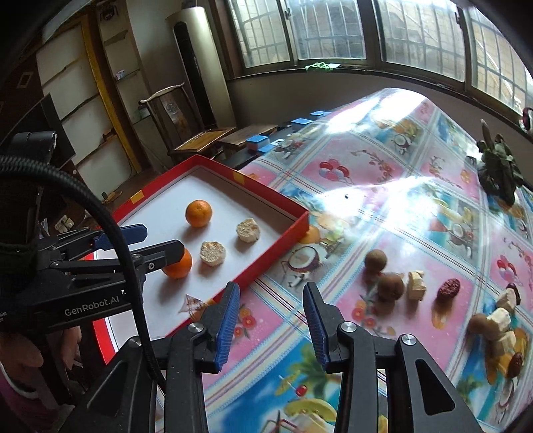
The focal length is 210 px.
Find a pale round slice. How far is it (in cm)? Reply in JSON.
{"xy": [212, 251], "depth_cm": 20.5}
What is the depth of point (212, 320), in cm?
8.3
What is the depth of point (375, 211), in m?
0.228
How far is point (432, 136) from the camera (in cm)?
28.1
